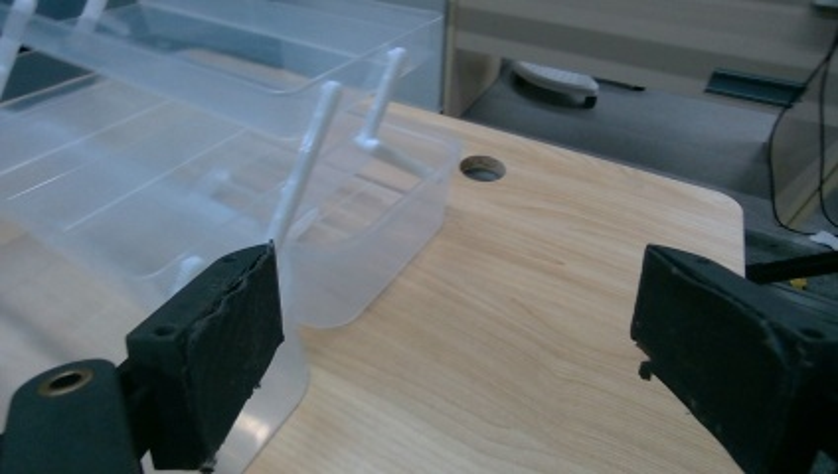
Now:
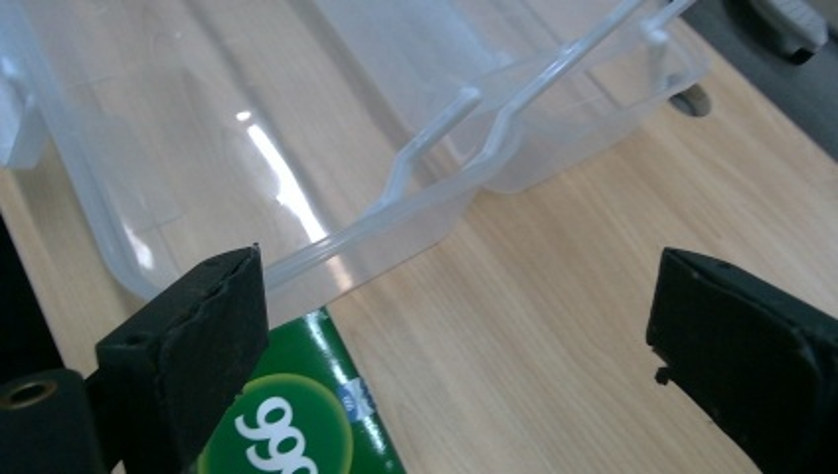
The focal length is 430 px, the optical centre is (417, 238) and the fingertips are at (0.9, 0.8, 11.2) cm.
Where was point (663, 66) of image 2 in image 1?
[402, 159]
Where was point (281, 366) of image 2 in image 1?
out of view
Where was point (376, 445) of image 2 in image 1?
out of view
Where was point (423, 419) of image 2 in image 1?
out of view
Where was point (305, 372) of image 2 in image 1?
out of view
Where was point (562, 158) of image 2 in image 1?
[389, 263]
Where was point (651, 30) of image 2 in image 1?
[364, 141]
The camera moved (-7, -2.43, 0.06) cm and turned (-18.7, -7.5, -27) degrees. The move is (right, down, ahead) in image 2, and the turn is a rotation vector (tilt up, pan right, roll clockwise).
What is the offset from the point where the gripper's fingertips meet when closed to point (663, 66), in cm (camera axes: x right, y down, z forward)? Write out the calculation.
In image 1: (402, 159)
Lens distortion: small
Without the rotation = (402, 159) rotated by (18.7, 7.5, 27) degrees = (537, 19)
Shift in x = 537 - 663 = -126 px
Pixels from centre = 537 - 417 = 120 px
Depth = (focal length × move right - pixels from centre × move ahead) / shift = (430 × (-7) - 120 × 0.06) / (-126) = (-3010 - 7.2) / (-126) = -3017.2 / (-126) = 23.9 cm
Right of the camera ≈ 13.8 cm
Down from the camera ≈ -9.7 cm
From the fingertips = (right, down, depth) - fingertips = (13.8, -9.7, 23.9) - (0.9, 0.8, 11.2) = (12.9, -10.5, 12.7) cm
Is that point where the fingertips would close? no
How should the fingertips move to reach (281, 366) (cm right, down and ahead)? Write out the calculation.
In image 1: out of view, so can't triangulate
Depth ≈ 17.1 cm
Right of the camera = (x - centre x) × depth / focal length = (281 - 417) × 17.1 / 430 = -5.4 cm
Down from the camera = (y - centre y) × depth / focal length = (366 - 238) × 17.1 / 430 = 5.1 cm
From the fingertips = (right, down, depth) - fingertips = (-5.4, 5.1, 17.1) - (0.9, 0.8, 11.2) = (-6.3, 4.3, 5.9) cm
Is that point where the fingertips would close? no
